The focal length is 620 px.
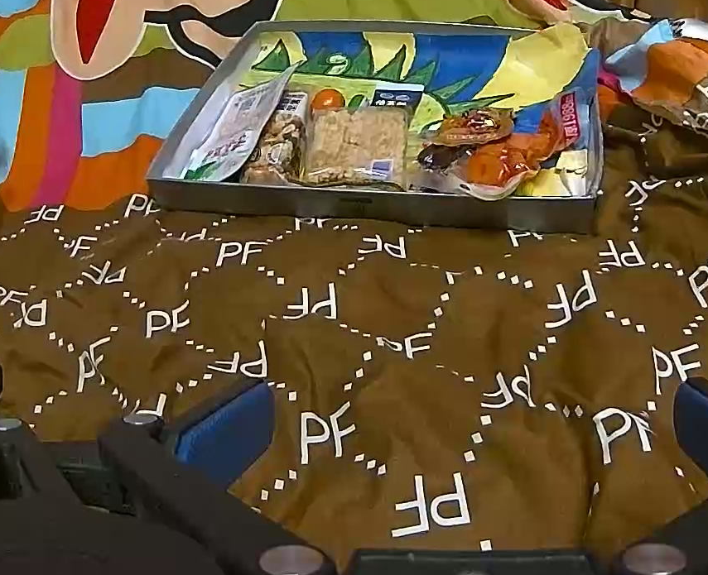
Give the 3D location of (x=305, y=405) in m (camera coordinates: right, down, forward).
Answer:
(-0.025, 0.058, 0.302)

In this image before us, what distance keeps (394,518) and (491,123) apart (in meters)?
0.328

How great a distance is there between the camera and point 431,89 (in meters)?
0.559

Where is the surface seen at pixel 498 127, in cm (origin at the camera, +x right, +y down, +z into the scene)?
(11.0, -12.3, 45.6)

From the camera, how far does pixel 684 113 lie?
37.7 cm

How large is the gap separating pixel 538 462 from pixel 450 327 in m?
0.106

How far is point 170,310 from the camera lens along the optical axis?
0.381 meters

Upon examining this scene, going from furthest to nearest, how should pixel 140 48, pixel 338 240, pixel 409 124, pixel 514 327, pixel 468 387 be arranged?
pixel 140 48
pixel 409 124
pixel 338 240
pixel 514 327
pixel 468 387

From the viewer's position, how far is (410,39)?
1.953 ft

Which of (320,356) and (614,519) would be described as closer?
(614,519)

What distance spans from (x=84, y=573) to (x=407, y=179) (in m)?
0.399

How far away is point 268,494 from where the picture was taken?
0.268 m

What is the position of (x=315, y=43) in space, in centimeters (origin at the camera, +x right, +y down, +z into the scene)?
(-4.7, -25.5, 61.9)

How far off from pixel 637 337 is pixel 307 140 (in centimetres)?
30.0

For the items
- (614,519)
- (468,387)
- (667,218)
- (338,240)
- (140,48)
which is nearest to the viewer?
(614,519)

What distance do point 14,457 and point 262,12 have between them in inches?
25.41

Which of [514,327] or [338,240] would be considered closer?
[514,327]

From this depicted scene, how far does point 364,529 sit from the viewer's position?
0.243 m

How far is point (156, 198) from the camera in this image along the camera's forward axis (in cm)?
49.5

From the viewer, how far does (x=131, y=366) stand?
32.3cm

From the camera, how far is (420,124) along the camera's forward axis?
524mm

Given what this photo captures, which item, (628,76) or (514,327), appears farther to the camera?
(628,76)

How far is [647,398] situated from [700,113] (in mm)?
253
